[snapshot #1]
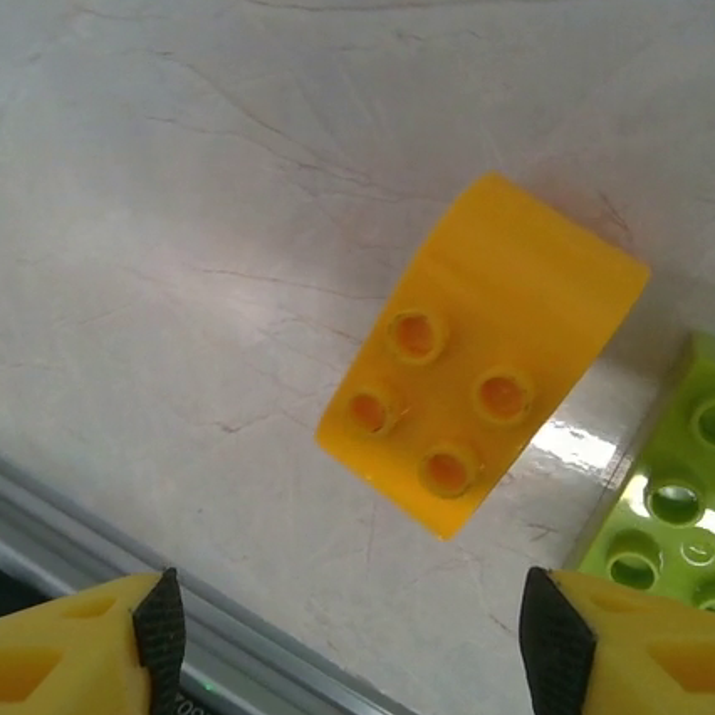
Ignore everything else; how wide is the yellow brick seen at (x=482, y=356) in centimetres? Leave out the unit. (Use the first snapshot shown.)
3
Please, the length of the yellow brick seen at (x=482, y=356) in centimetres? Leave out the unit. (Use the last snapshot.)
6
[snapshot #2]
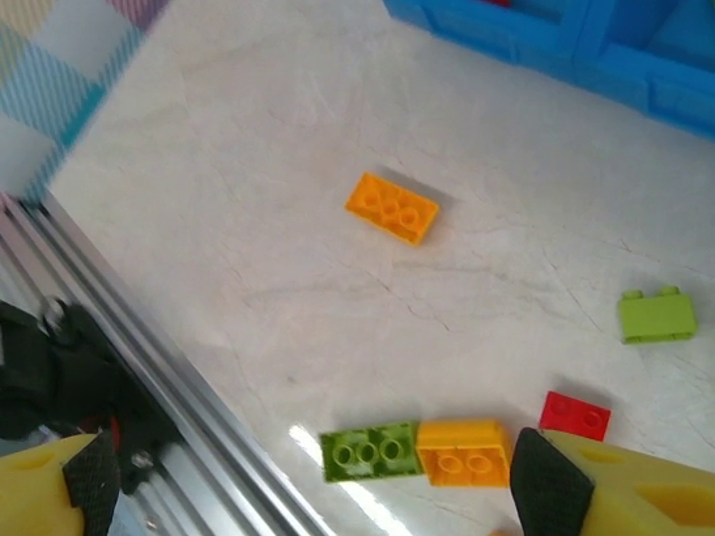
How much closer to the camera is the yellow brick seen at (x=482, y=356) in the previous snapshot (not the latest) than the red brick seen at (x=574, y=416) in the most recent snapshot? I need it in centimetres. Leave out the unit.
17
